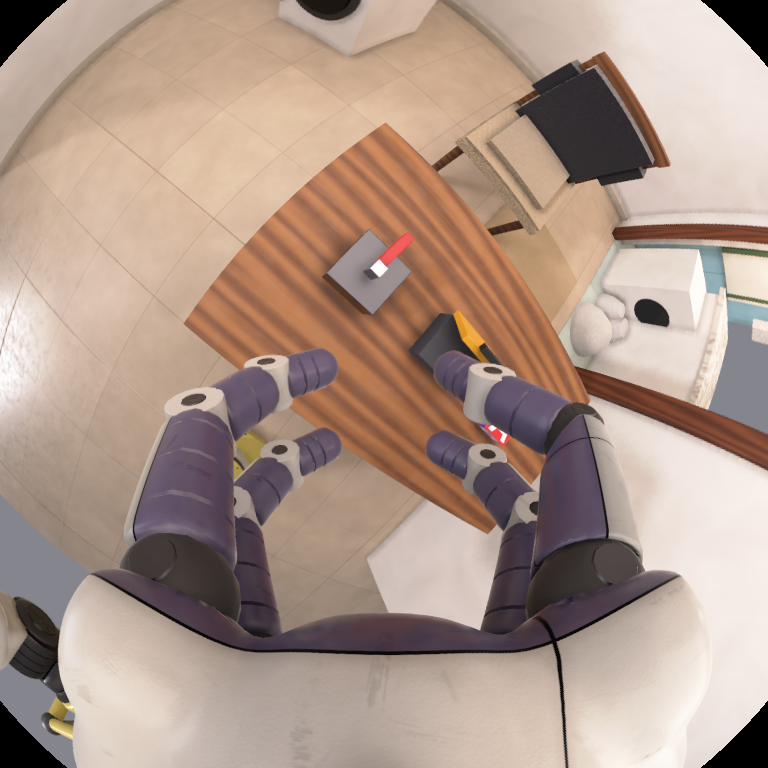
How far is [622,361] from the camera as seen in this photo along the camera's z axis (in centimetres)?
174.8

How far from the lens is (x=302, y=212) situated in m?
0.536

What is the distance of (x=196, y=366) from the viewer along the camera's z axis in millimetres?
1206

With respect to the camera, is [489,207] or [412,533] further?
[412,533]

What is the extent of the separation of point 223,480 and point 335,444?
125mm

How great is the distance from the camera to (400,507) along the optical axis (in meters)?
1.767

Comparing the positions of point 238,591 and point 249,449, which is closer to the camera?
point 238,591

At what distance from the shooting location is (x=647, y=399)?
102.2 cm

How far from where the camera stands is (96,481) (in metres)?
1.115

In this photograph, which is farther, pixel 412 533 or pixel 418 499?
pixel 418 499

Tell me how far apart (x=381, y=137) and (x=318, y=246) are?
1.037 ft

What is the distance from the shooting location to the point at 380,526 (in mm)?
1762

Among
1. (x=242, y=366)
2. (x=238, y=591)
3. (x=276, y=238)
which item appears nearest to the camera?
(x=238, y=591)

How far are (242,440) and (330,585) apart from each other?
1.297 metres

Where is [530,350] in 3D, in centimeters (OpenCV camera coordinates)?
(43.1, -9.8, 80.7)

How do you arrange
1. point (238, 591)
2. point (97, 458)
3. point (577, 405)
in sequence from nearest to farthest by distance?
1. point (238, 591)
2. point (577, 405)
3. point (97, 458)

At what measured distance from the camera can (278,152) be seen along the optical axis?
41.48 inches

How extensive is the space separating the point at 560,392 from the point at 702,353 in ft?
5.185

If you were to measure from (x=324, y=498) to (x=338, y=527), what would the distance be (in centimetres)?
24.8

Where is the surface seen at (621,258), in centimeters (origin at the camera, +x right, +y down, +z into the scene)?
(197.0, -104.1, 178.6)

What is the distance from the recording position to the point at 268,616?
83 mm

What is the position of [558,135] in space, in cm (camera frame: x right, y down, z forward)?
(76.7, -109.2, 83.5)

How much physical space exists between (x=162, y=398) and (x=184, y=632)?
1.554 meters
